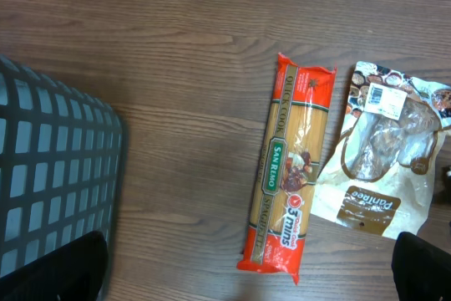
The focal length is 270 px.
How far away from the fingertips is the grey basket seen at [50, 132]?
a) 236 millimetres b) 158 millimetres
a

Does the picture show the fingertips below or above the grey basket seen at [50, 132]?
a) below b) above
a

